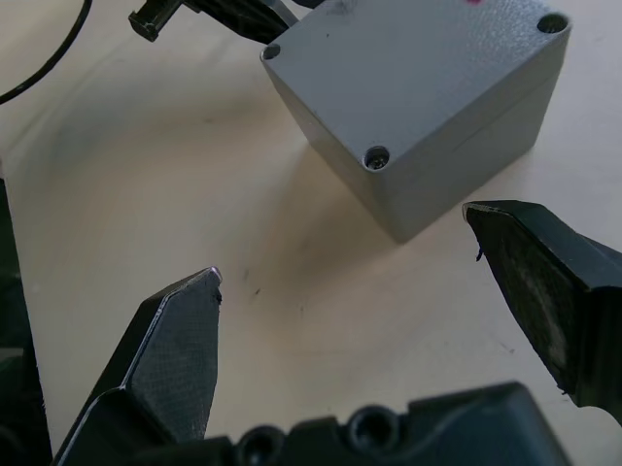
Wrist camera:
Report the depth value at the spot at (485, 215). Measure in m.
0.091 m
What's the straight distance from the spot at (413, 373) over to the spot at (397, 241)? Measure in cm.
5.2 cm
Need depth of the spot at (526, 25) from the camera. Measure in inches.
4.5 in
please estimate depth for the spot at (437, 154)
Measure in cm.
12.1 cm
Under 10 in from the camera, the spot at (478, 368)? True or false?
True
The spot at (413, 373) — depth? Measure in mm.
136 mm
